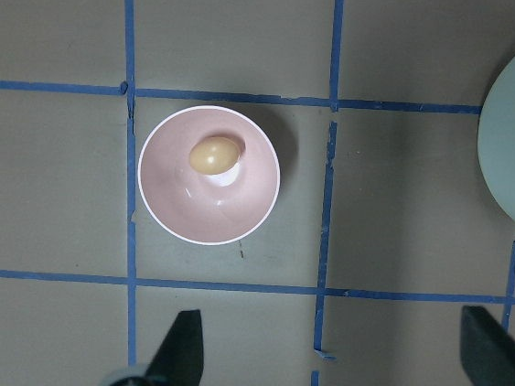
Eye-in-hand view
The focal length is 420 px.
- In which direction and by how much should the end effector translate sideways to align with the egg, in m? A rough figure will do.
- My estimate is 0.11 m to the left.
- In which direction and by how much should the end effector translate sideways to align with the bowl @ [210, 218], in m? A rough figure will do.
- My estimate is 0.11 m to the left.
- Along the tool's pointing axis, how far past the tip is the bowl, in m? A rough figure will do.
- About 0.33 m along the axis.
